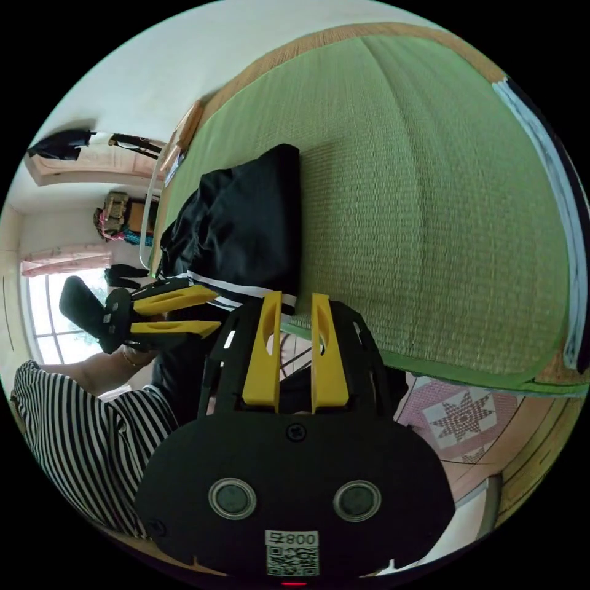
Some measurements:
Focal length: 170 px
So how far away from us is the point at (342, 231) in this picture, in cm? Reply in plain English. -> 16.6 centimetres.
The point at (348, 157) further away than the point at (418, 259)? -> yes
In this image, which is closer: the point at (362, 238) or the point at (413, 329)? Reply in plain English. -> The point at (413, 329) is closer.
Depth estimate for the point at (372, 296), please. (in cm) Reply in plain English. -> Estimated at 15.3 centimetres.
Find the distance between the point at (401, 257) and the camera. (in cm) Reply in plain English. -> That's 13.7 centimetres.
